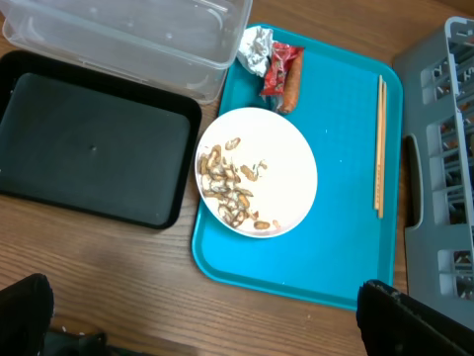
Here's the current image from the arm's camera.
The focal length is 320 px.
Q1. the white bowl at (275, 142) how wide
Tell me briefly.
A1. 18.5cm or so.

Q2. What's the range from the camera to the white bowl at (275, 142)? Tell me briefly.
A2. Somewhere near 47.7cm.

Q3. The thin wooden chopstick at (379, 104) or the black tray: which one is nearer the camera? Tell me briefly.
A3. The black tray is closer.

Q4. Distance of the black tray at (81, 138) relative to the white bowl at (275, 142)? Tell me briefly.
A4. Around 27.6cm.

